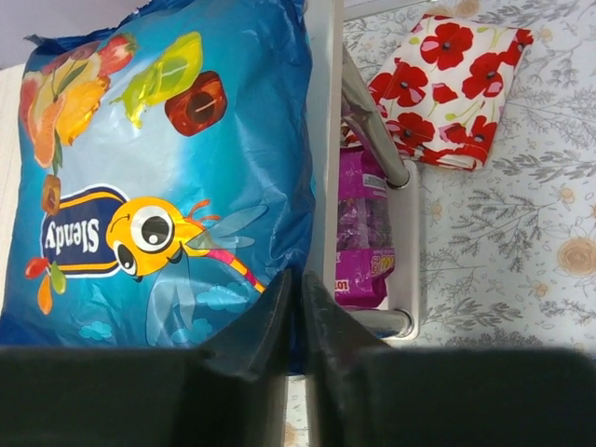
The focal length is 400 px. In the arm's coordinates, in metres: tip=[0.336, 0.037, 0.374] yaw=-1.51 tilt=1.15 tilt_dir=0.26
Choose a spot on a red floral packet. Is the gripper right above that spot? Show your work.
Red floral packet: at (440, 86)
Where the gripper would land: (296, 277)
Offset right in the picture ~ 0.042 m
Offset up in the picture ~ 0.271 m
Picture right, in the arm's axes = (cos(yaw), sin(yaw)) = (cos(-1.51), sin(-1.51)) = (0.061, -0.998)
Picture up, in the arm's axes = (-sin(yaw), cos(yaw)) = (0.998, 0.061)
Move = offset right * picture right + offset up * picture up = 0.042 * (0.061, -0.998) + 0.271 * (0.998, 0.061) = (0.273, -0.025) m
Goal = tip + move = (0.336, 0.037) + (0.273, -0.025) = (0.609, 0.012) m
Distance to move = sqrt(0.273**2 + (-0.025)**2) = 0.274 m
Lined up (within 0.02 m)? 0.274 >= 0.02, so no
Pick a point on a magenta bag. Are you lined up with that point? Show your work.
Magenta bag: at (364, 256)
Where the gripper would land: (296, 277)
Offset right in the picture ~ -0.036 m (measured parallel to the ground, though from here the point appears right of the landing spot)
Offset up in the picture ~ 0.046 m
Picture right, in the arm's axes = (cos(yaw), sin(yaw)) = (cos(-1.51), sin(-1.51)) = (0.061, -0.998)
Picture up, in the arm's axes = (-sin(yaw), cos(yaw)) = (0.998, 0.061)
Move = offset right * picture right + offset up * picture up = -0.036 * (0.061, -0.998) + 0.046 * (0.998, 0.061) = (0.044, 0.039) m
Goal = tip + move = (0.336, 0.037) + (0.044, 0.039) = (0.380, 0.076) m
Distance to move = sqrt(0.044**2 + 0.039**2) = 0.059 m
Lined up (within 0.02 m)? 0.059 >= 0.02, so no
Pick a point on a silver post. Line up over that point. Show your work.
Silver post: at (361, 115)
Where the gripper would land: (296, 277)
Offset right in the picture ~ -0.006 m (measured parallel to the ground, though from here the point appears right of the landing spot)
Offset up in the picture ~ 0.133 m
Picture right, in the arm's axes = (cos(yaw), sin(yaw)) = (cos(-1.51), sin(-1.51)) = (0.061, -0.998)
Picture up, in the arm's axes = (-sin(yaw), cos(yaw)) = (0.998, 0.061)
Move = offset right * picture right + offset up * picture up = -0.006 * (0.061, -0.998) + 0.133 * (0.998, 0.061) = (0.132, 0.014) m
Goal = tip + move = (0.336, 0.037) + (0.132, 0.014) = (0.468, 0.051) m
Distance to move = sqrt(0.132**2 + 0.014**2) = 0.133 m
Lined up already (within 0.02 m)? 0.133 >= 0.02, so no
